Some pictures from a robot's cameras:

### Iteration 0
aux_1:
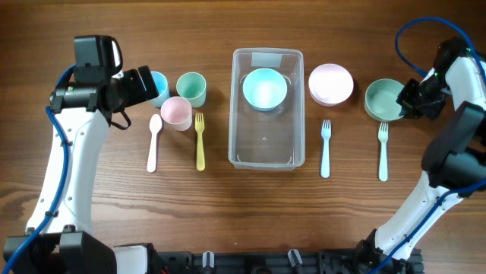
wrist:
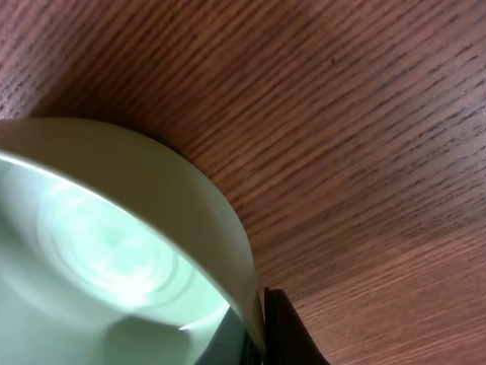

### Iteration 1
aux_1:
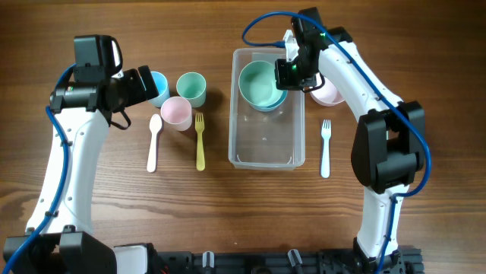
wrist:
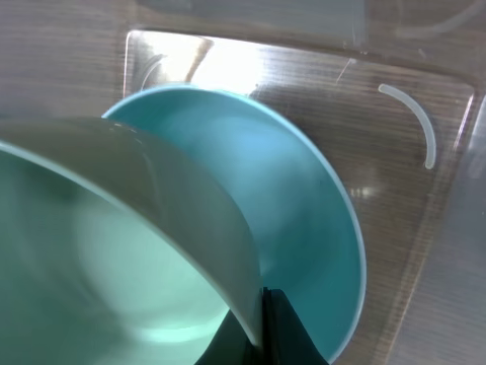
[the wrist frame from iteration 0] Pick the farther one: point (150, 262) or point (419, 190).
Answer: Point (150, 262).
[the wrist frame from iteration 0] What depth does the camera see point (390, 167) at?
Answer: Roughly 96 millimetres.
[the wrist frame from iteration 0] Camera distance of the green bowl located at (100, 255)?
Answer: Roughly 123 millimetres.
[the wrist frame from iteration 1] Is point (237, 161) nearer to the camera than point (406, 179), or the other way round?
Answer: Point (406, 179).
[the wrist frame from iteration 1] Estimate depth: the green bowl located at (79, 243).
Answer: Roughly 136 millimetres.
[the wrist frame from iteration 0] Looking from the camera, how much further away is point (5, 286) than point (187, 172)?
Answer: Roughly 29 millimetres.
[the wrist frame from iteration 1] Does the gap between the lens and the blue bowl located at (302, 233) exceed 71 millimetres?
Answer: Yes.
